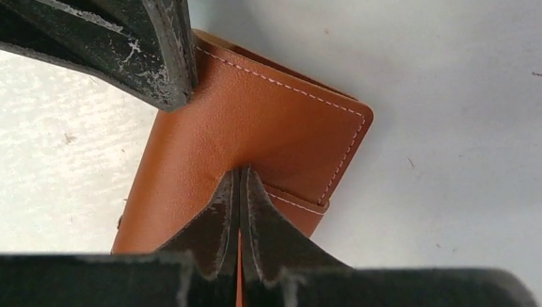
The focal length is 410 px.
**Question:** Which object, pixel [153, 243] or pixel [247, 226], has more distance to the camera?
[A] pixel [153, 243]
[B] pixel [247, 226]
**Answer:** A

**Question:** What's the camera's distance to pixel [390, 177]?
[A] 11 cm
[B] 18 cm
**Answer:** B

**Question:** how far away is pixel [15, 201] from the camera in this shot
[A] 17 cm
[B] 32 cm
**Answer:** A

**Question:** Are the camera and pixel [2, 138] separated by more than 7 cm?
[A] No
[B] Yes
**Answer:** B

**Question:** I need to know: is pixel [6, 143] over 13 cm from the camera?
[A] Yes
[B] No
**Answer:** A

